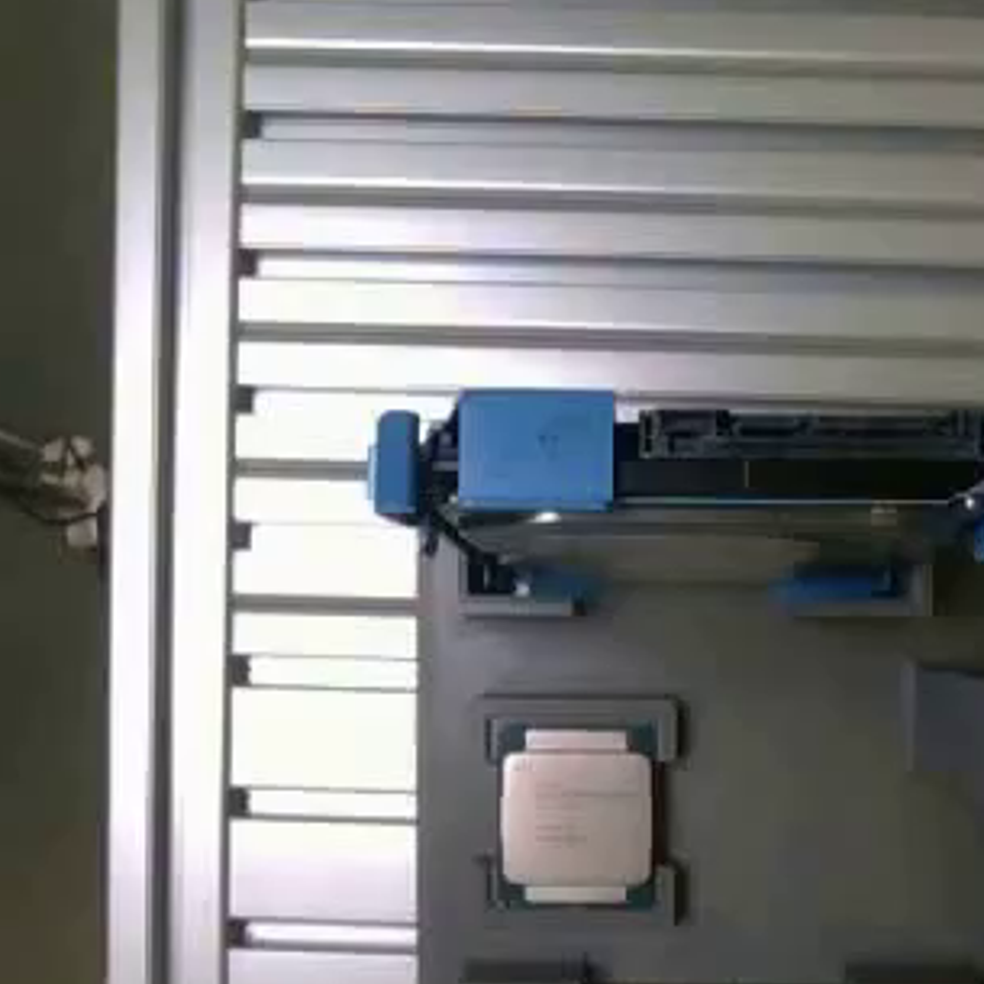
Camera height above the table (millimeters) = 374
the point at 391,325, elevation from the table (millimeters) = 0
